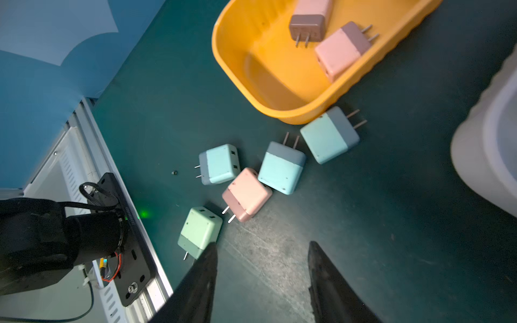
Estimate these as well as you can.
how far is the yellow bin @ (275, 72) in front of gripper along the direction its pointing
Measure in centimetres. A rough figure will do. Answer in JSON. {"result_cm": 20}
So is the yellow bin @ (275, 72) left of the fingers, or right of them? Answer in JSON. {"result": "right"}
